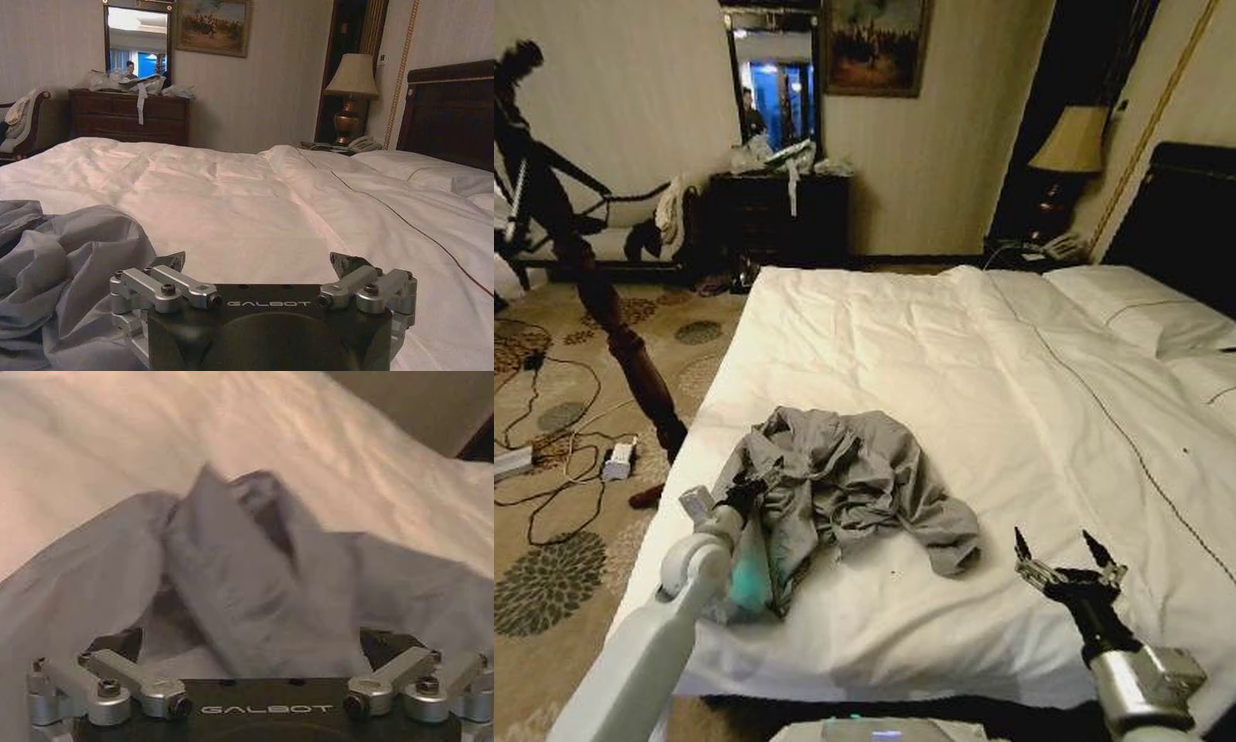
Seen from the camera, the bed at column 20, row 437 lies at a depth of 34.3 centimeters.
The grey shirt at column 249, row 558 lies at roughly 27.0 centimeters from the camera.
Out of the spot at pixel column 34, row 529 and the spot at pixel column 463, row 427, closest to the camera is the spot at pixel column 34, row 529.
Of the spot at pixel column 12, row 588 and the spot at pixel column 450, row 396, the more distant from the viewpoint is the spot at pixel column 450, row 396.
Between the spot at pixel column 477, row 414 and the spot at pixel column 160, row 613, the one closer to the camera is the spot at pixel column 160, row 613.
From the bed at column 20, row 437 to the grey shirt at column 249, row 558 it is 20.6 centimeters.
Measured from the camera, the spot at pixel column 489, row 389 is 344.8 centimeters away.
